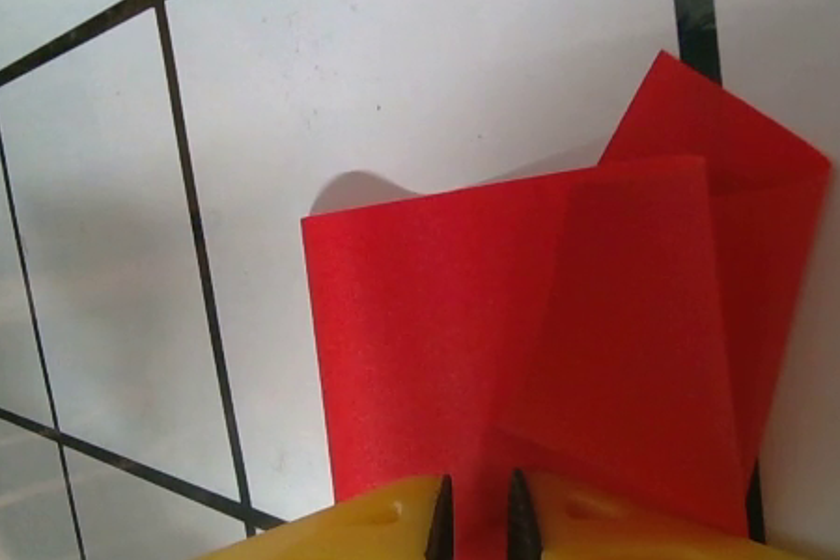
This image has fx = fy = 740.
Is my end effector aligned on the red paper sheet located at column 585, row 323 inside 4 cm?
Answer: Yep
